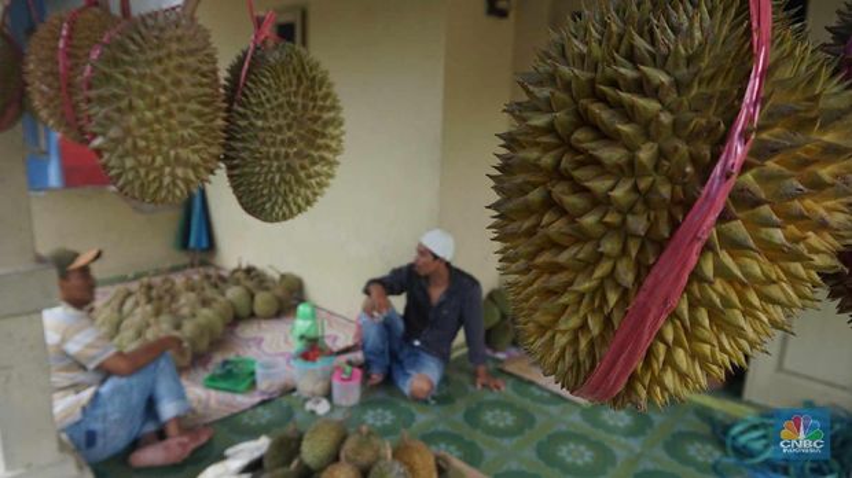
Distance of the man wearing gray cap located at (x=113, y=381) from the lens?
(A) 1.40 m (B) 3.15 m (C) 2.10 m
(B)
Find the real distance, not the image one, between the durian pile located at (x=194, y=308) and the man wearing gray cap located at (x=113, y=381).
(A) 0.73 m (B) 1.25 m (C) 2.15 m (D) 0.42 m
(B)
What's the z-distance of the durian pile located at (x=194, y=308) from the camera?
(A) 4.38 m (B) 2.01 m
(A)
